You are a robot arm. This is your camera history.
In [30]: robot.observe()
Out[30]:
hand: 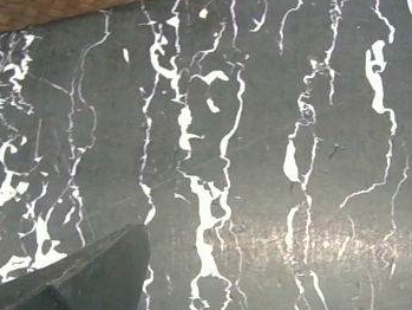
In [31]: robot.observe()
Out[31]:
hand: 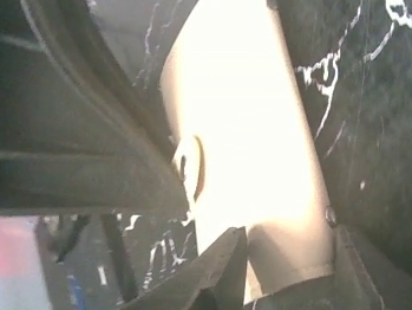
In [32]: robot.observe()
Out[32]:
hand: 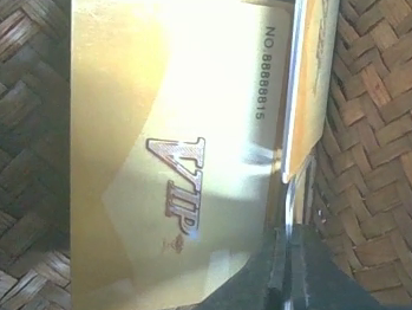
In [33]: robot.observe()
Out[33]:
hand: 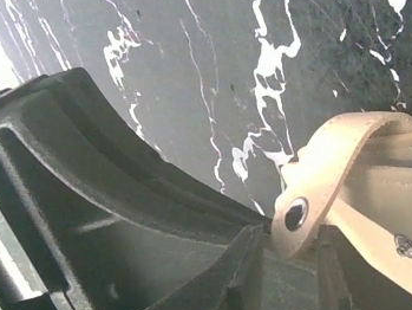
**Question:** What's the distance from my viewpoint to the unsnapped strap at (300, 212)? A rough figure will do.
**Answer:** Approximately 14 cm.

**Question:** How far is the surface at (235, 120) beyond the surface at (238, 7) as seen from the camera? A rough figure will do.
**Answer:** Approximately 5 cm.

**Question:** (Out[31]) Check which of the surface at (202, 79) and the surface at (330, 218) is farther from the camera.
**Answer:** My answer is the surface at (202, 79).

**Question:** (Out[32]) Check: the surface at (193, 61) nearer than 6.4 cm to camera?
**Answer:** No

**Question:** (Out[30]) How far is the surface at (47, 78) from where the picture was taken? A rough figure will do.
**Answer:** Looks like 36 cm.

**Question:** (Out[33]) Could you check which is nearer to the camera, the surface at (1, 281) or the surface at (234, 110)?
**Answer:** I'd say the surface at (1, 281).

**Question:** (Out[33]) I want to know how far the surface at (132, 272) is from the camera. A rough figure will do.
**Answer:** 16 cm, roughly.

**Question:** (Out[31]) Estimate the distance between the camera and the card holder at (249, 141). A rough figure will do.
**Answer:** 17 cm or so.

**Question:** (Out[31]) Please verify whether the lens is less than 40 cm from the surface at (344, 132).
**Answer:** Yes

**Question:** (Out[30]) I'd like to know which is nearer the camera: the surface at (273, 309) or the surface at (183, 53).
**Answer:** the surface at (273, 309)

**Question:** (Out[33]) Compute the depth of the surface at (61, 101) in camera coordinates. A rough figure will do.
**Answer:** Approximately 16 cm.

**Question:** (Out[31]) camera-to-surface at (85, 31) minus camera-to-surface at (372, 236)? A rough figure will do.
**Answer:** Roughly 6 cm farther from the camera.

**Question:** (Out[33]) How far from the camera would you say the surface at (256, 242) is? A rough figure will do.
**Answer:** The surface at (256, 242) sits about 13 cm away.

